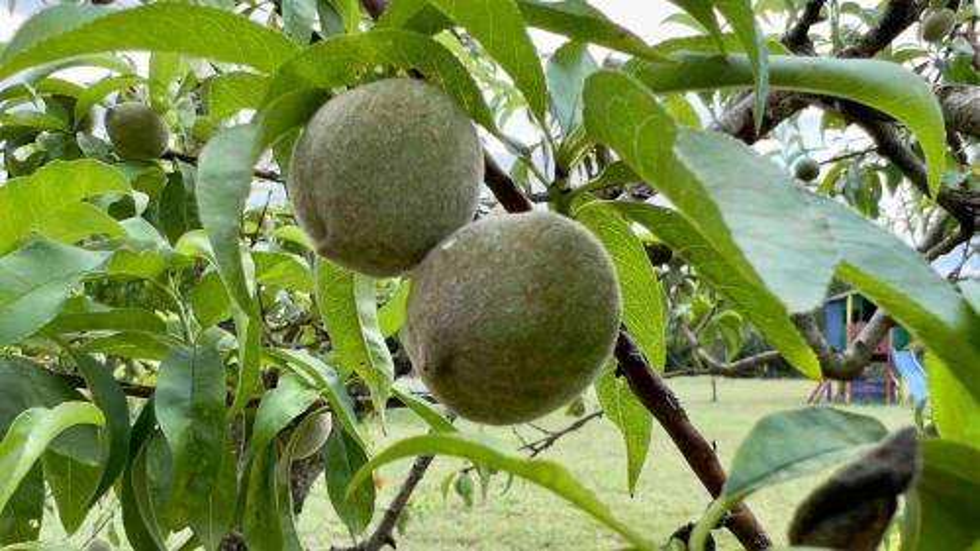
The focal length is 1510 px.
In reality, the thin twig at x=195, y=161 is 4 millimeters wide.
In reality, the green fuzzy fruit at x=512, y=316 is 49 millimeters wide.
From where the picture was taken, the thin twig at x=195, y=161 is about 681 millimeters away.
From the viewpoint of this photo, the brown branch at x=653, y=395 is 411 millimeters away.
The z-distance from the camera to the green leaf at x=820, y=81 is 371 millimeters.
